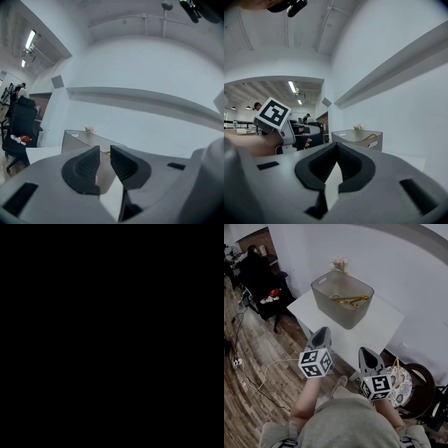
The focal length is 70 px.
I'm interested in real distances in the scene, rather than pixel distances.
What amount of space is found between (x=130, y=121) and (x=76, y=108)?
78.2 cm

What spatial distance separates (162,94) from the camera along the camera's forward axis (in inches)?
20.87

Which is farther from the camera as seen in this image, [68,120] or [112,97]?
[68,120]

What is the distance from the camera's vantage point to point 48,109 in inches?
33.68

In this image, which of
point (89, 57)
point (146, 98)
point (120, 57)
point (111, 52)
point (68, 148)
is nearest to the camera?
point (68, 148)

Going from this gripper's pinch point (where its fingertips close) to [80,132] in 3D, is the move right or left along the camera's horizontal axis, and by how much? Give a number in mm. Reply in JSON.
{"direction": "left", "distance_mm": 251}

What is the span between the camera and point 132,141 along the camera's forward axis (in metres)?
0.608

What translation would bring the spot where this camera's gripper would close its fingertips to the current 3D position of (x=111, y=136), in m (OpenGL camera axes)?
(0.001, -0.208, -0.565)

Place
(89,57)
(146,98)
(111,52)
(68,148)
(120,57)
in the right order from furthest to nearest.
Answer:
(89,57), (111,52), (120,57), (146,98), (68,148)

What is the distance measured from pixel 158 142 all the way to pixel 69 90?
4.607 feet

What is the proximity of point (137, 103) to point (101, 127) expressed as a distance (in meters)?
0.482

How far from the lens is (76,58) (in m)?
0.944

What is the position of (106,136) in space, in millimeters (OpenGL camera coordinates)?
(-56, -264, -689)

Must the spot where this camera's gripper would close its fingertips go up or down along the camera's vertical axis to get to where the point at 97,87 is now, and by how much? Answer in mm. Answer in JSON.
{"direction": "up", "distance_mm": 339}

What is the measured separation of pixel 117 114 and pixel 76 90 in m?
0.737

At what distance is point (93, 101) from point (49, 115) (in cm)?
79.7

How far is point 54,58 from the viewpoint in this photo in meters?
1.757

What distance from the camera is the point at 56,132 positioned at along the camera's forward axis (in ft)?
2.626

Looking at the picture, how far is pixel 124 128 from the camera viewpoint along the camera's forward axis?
0.668 m

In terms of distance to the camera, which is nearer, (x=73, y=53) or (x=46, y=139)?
(x=46, y=139)

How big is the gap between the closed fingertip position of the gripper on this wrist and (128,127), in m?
0.584

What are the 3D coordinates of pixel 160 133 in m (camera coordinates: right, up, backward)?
(0.468, -0.203, -0.563)

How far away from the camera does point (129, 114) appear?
0.692 m

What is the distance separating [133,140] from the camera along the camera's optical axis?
611 mm

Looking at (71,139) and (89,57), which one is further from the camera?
(89,57)

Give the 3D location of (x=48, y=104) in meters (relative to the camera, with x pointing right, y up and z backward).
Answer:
(-1.176, 0.146, -0.901)

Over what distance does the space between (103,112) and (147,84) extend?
552 mm
